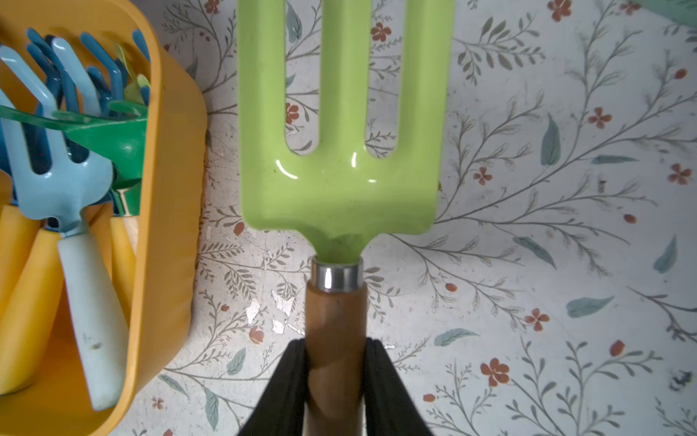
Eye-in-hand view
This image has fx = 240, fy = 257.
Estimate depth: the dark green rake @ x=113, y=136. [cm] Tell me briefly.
The depth of the dark green rake @ x=113, y=136 is 15.9 cm.
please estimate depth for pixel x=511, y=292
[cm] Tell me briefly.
From the lens, pixel x=511, y=292 is about 18.0 cm away.
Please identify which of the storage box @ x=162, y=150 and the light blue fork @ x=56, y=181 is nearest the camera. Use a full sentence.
Of the storage box @ x=162, y=150 and the light blue fork @ x=56, y=181, nearest the camera position is the storage box.
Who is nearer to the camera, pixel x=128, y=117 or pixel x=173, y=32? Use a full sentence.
Looking at pixel x=128, y=117 and pixel x=173, y=32, what sits nearer the lens is pixel x=128, y=117.
